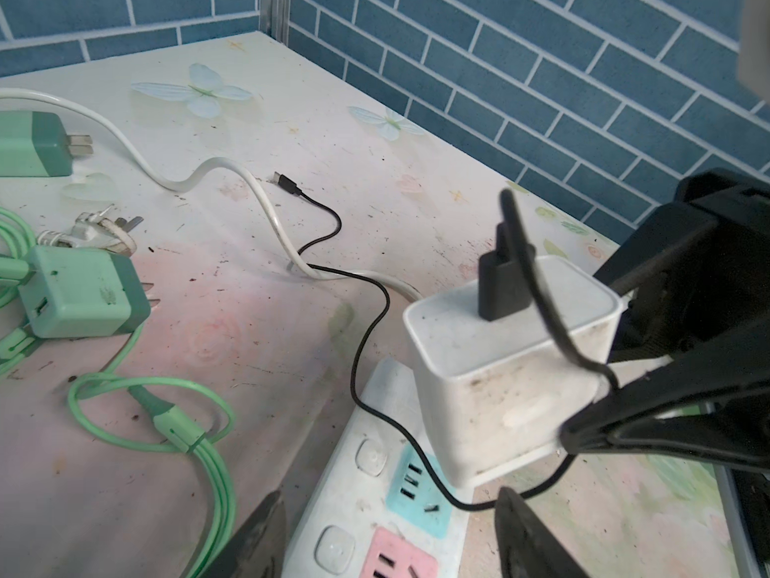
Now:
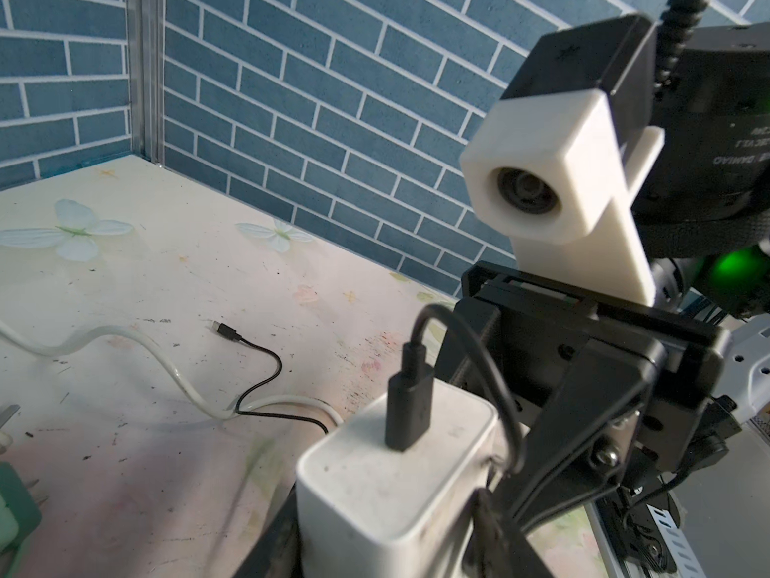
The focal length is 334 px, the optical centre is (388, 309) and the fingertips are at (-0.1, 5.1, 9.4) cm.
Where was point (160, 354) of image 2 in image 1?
[266, 203]
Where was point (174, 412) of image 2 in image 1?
[269, 262]
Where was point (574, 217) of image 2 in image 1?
out of view
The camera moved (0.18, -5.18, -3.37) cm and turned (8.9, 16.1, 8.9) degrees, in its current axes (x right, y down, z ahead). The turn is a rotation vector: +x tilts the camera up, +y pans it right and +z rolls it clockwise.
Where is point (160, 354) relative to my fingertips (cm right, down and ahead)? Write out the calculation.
Same point in image 1: (266, 203)
Lens distortion: small, but non-square pixels can throw off triangulation
Depth: about 27.4 cm
Right of the camera: about -18.6 cm
Down from the camera: about 3.3 cm
Offset = (right, down, depth) - fingertips = (-18.6, 3.3, 27.4) - (-0.1, 5.1, 9.4) = (-18.5, -1.8, 18.0) cm
Between the fingers? no
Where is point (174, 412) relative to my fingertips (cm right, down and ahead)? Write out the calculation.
Same point in image 1: (269, 262)
Lens distortion: small, but non-square pixels can throw off triangulation
Depth: about 27.0 cm
Right of the camera: about -17.2 cm
Down from the camera: about 7.6 cm
Offset = (right, down, depth) - fingertips = (-17.2, 7.6, 27.0) - (-0.1, 5.1, 9.4) = (-17.1, 2.5, 17.6) cm
Between the fingers? no
